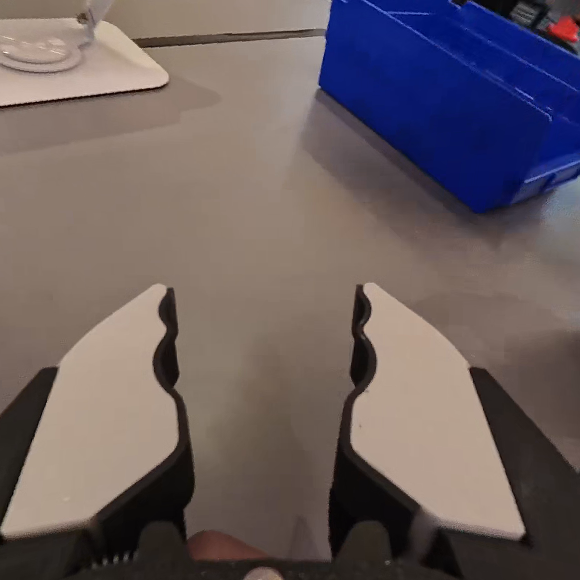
1. In this picture, how far from the camera is pixel (403,498)?
Looks like 0.063 m.
2. Work out how far pixel (122,440) is from the camera's viewpoint.
0.070 m from the camera.
3. Find the depth of pixel (494,502).
I'd estimate 0.063 m.
4. For this image, determine the depth of pixel (463,118).
Depth: 0.386 m.
5. How long would a straight line from pixel (531,266) to pixel (463,118) be?
I'd say 0.147 m.
6. Between pixel (122,440) and pixel (403,498), what's the distance?
Estimated: 0.050 m.
7. the depth at pixel (314,100)?
I'd estimate 0.498 m.
